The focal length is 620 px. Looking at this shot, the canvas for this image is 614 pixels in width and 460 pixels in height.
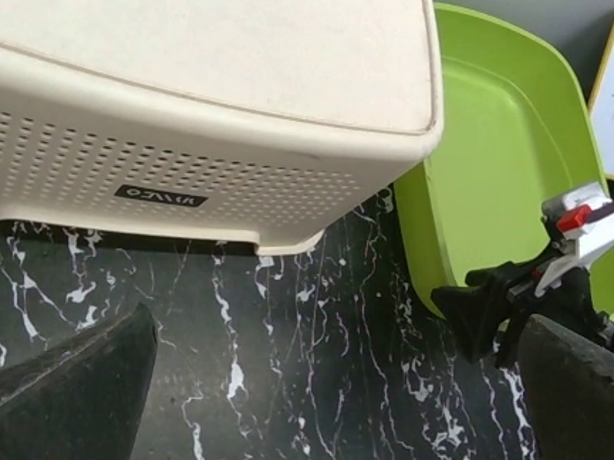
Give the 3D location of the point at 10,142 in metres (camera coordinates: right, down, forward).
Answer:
(-0.159, -0.047, 0.339)

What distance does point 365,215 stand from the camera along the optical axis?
0.61 metres

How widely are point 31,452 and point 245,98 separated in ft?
0.89

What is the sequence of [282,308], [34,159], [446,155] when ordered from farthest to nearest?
[446,155] > [282,308] > [34,159]

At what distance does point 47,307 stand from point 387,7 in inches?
12.52

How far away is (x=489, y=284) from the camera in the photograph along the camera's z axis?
1.488 feet

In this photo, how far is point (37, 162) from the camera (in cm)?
36.0

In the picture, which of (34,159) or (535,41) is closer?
(34,159)

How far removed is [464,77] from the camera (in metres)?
0.74

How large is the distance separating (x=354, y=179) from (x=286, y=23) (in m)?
0.11

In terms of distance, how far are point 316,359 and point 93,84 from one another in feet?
1.04

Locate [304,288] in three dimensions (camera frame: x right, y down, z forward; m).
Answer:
(-0.001, 0.053, 0.553)

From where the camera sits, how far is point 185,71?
0.33 m

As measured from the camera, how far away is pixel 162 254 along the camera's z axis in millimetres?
498

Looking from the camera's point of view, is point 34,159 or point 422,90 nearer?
point 34,159

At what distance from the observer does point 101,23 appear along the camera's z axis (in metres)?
0.32

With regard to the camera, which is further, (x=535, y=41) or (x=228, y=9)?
(x=535, y=41)

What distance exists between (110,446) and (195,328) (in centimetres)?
37.4

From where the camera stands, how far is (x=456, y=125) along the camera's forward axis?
0.72m

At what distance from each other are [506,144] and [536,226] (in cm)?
10.9

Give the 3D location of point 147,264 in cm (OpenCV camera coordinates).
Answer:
(-12.4, 2.8, 49.0)

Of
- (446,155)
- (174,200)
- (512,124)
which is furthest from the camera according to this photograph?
(512,124)

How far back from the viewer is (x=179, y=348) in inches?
18.95
